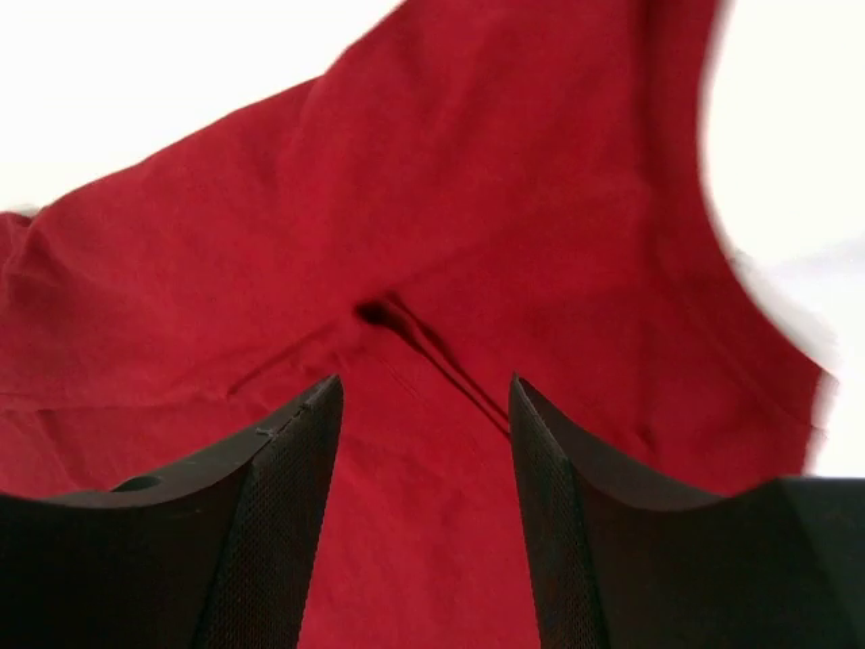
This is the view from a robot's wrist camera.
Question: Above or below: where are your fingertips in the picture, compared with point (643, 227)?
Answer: below

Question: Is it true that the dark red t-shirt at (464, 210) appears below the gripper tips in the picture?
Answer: no

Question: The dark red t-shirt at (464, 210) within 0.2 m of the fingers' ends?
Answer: yes

